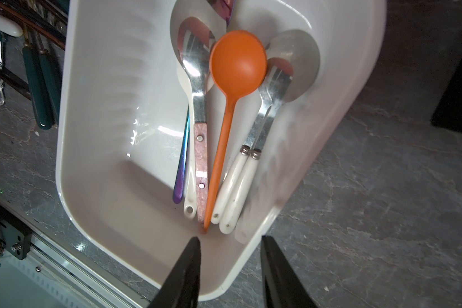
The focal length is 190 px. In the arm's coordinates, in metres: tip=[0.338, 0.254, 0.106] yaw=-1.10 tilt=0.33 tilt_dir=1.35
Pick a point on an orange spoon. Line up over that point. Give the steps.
Orange spoon: at (237, 59)
Where the gripper would land: (254, 180)
Offset right in the image ~ -0.014 m
Offset up in the image ~ 0.092 m
Image right, in the arm's axes = (cos(yaw), sin(yaw)) = (cos(-1.10), sin(-1.10)) = (0.454, -0.891)
Image up, in the arm's axes = (-sin(yaw), cos(yaw)) = (0.891, 0.454)
Move = offset right * image right + offset up * image up = -0.014 * (0.454, -0.891) + 0.092 * (0.891, 0.454) = (0.076, 0.054) m
New position = tip + move = (0.338, 0.254) + (0.076, 0.054) = (0.414, 0.308) m
Length of the move = sqrt(0.076**2 + 0.054**2) = 0.093 m
Lined up before the move (within 0.02 m)? 0.093 >= 0.02, so no
